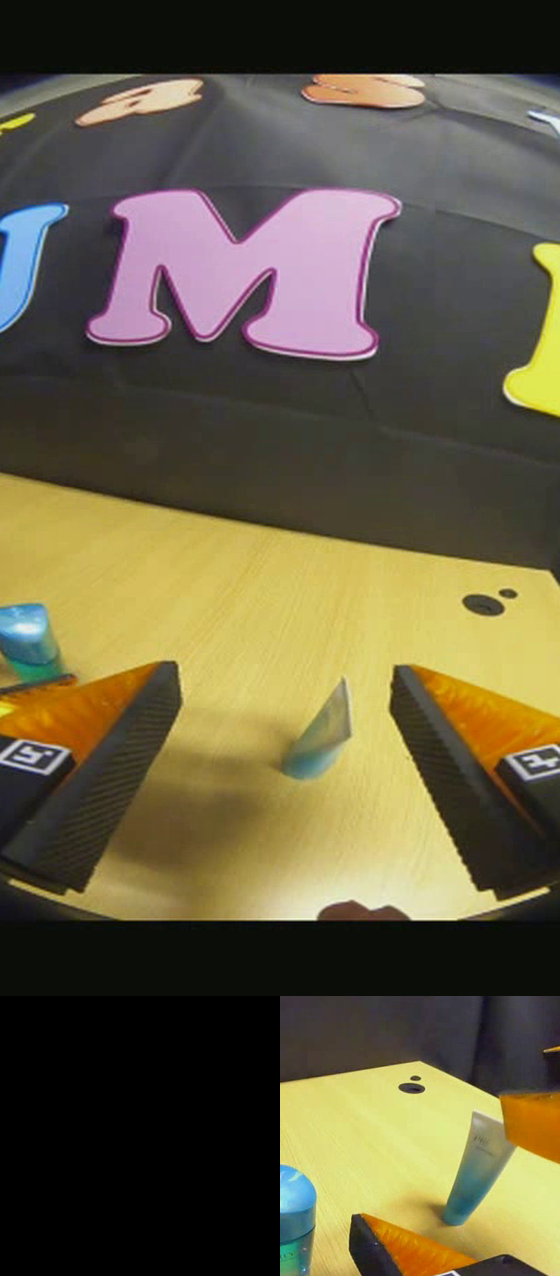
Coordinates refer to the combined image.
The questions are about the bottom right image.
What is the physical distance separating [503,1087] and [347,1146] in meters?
0.611

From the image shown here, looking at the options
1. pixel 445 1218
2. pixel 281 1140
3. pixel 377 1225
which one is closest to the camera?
pixel 377 1225

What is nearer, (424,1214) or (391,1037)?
(424,1214)

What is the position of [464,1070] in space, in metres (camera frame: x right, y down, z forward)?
(0.144, -0.209, 0.845)

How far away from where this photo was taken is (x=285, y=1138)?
365mm

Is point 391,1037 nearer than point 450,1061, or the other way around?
point 391,1037

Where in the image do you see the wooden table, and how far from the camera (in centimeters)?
[332,1140], 38.2 centimeters

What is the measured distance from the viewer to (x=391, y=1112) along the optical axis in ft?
1.545

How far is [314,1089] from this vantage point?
1.661ft

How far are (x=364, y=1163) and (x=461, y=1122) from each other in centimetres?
19.7

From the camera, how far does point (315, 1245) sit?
23.0 cm

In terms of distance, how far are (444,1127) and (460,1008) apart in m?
0.422

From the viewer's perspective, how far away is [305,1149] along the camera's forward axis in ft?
1.154

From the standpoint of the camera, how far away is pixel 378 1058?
0.614 m

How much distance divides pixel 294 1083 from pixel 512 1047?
609mm

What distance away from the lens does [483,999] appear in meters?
0.736

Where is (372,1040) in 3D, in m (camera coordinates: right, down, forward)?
(-0.093, -0.225, 0.573)

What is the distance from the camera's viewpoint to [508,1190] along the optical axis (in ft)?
1.121
